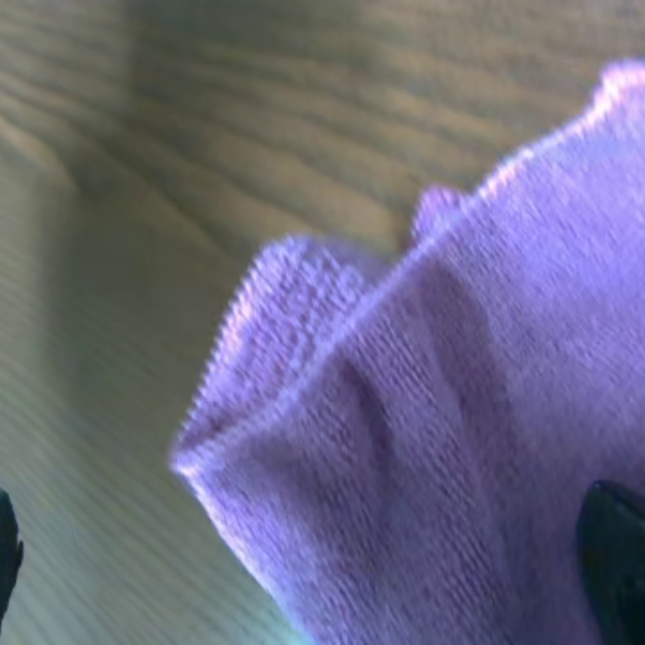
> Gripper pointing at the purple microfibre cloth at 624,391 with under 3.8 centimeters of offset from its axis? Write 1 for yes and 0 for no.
0
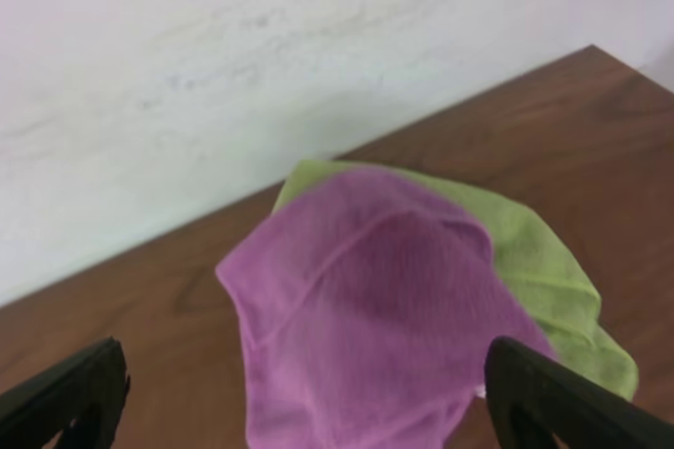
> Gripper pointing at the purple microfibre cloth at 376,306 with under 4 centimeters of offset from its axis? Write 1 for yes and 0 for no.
0
